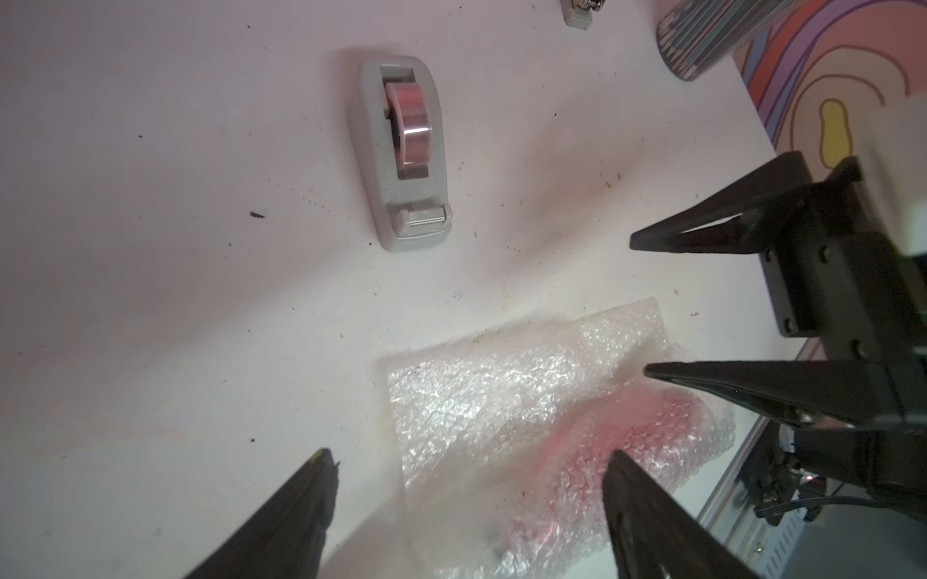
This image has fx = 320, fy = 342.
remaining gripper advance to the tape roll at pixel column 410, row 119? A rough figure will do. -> 0.16 m
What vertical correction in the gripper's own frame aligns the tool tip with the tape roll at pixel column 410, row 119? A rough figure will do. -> up: 0.08 m
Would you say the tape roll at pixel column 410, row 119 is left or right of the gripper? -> left
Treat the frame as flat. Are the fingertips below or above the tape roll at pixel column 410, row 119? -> below
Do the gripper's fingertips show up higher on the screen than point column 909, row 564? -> yes
